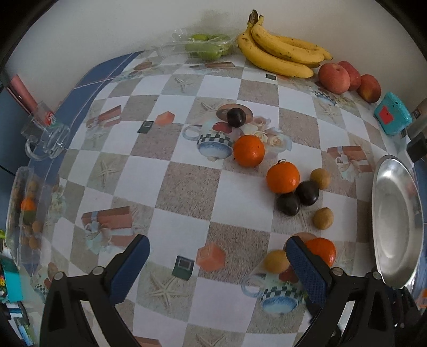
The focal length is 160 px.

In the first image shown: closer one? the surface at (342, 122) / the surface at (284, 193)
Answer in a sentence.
Between the surface at (342, 122) and the surface at (284, 193), the one that comes first in depth is the surface at (284, 193).
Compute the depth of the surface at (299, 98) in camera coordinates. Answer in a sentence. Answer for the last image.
Looking through the camera, the surface at (299, 98) is about 22.8 cm away.
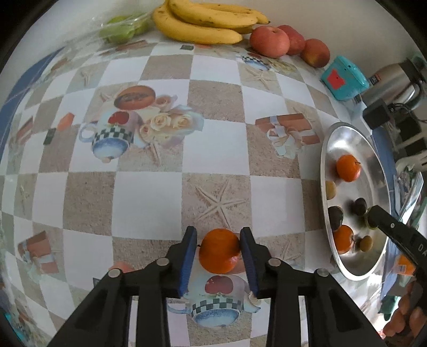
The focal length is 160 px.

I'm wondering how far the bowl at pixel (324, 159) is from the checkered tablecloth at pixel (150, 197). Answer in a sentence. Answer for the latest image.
The bowl at pixel (324, 159) lies at a distance from the checkered tablecloth at pixel (150, 197) of about 18.2 cm.
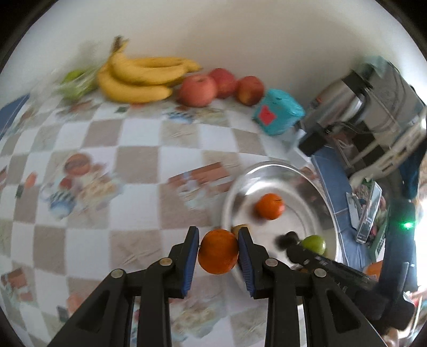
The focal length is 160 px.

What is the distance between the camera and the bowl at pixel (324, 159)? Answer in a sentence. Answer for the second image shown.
The bowl at pixel (324, 159) lies at roughly 15.0 cm from the camera.
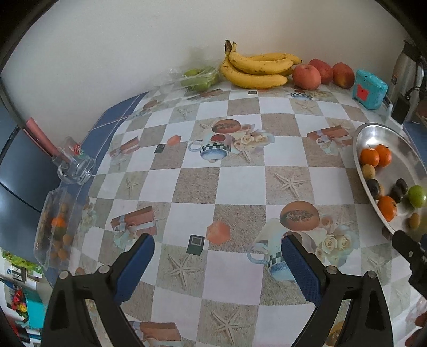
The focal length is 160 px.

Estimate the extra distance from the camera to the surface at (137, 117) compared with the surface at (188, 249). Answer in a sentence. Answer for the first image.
Taking the surface at (188, 249) as the reference, the surface at (137, 117) is farther away by 6.6 cm.
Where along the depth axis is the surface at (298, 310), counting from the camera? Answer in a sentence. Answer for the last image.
The image puts the surface at (298, 310) at a depth of 12.9 cm.
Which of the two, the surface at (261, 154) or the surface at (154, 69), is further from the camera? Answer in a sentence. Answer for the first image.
Given the surface at (261, 154) and the surface at (154, 69), the farther one from the lens is the surface at (154, 69).
